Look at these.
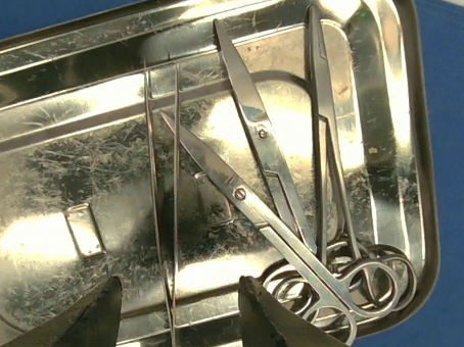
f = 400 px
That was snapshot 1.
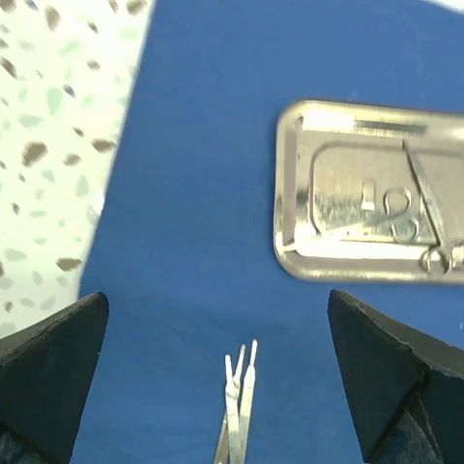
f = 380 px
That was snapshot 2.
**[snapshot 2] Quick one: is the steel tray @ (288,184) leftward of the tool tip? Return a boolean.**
False

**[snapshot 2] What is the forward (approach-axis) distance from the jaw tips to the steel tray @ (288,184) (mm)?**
182 millimetres.

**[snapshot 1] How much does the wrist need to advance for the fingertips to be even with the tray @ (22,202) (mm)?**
42 millimetres.

